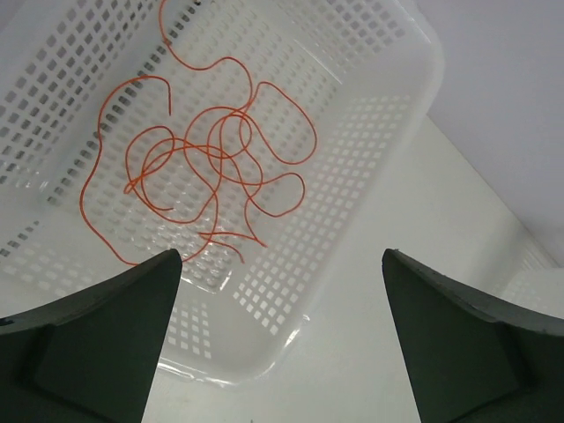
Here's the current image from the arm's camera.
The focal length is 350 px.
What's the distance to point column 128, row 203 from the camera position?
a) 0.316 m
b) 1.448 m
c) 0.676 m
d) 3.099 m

a) 0.316 m

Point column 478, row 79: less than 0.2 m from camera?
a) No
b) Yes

a) No

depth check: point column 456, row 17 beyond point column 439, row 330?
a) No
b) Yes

b) Yes

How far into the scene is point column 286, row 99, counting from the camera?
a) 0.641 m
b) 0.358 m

b) 0.358 m

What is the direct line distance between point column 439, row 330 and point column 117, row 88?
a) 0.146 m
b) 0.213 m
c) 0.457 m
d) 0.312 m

d) 0.312 m

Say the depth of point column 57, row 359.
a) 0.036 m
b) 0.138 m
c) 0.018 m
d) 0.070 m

d) 0.070 m

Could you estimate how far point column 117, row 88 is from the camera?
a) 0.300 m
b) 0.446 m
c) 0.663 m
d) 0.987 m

a) 0.300 m

